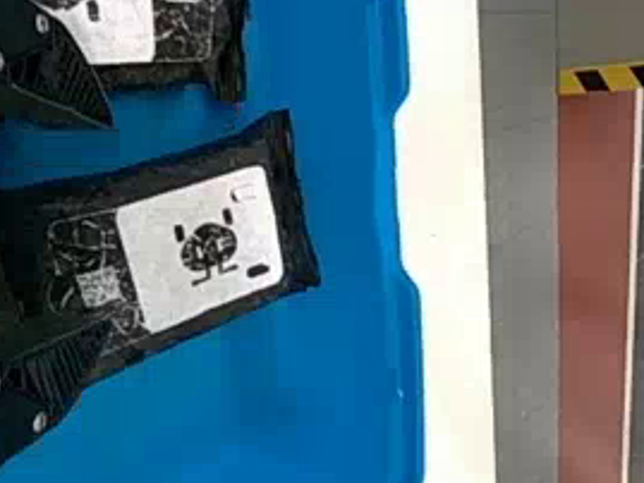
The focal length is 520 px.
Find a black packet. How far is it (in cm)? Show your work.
Pixel: (161, 245)
Edges: (116, 173), (161, 349)
Span in the image = √((161 − 116)² + (349 − 173)²) = 182 px
Actual span ≈ 7.5 cm
Depth = focal length × actual span ÷ span in the image = 520 × 7.5 ÷ 182 = 21.4 cm
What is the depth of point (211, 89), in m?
0.227
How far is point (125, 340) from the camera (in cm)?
20.8
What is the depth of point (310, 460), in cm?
27.6
